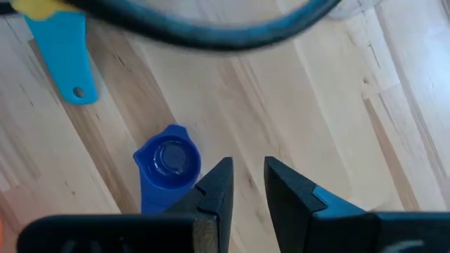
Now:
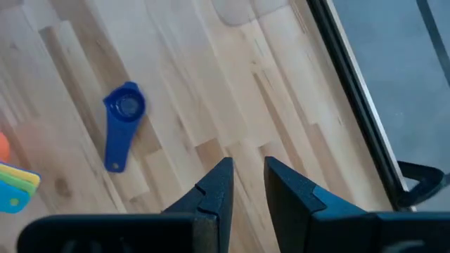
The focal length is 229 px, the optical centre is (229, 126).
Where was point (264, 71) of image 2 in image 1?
[380, 94]
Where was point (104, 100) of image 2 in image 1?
[136, 154]
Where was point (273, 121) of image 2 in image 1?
[390, 172]
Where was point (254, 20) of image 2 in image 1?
[369, 8]
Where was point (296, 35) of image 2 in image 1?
[437, 31]
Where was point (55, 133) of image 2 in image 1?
[66, 199]
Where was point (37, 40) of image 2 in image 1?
[28, 57]
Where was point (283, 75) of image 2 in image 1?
[410, 100]
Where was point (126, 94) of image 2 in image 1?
[169, 141]
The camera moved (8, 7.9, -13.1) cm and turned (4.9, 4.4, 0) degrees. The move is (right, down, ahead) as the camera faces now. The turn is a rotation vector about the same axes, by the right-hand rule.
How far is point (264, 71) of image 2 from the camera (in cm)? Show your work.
Same point in image 1: (380, 94)
Lens distortion: small
Without the rotation = (380, 94) rotated by (-4.9, -4.4, 0) degrees = (355, 115)
Parallax in x = 355 - 264 = 91 px
Pixels from centre = 355 - 229 = 126 px
Depth = (focal length · move right - pixels from centre · move ahead) / parallax = (229 · 8 - 126 · (-13.1)) / 91 = (1832 - (-1650.6)) / 91 = 3482.6 / 91 = 38.3 cm
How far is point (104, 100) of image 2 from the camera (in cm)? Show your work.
Same point in image 1: (136, 154)
Lens distortion: small
Without the rotation = (136, 154) rotated by (-4.9, -4.4, 0) degrees = (113, 176)
Parallax in y = 176 - 100 = 76 px
Pixels from centre = 176 - 126 = 50 px
Depth = (focal length · move down - pixels from centre · move ahead) / parallax = (229 · 7.9 - 50 · (-13.1)) / 76 = (1809.1 - (-655)) / 76 = 2464.1 / 76 = 32.4 cm
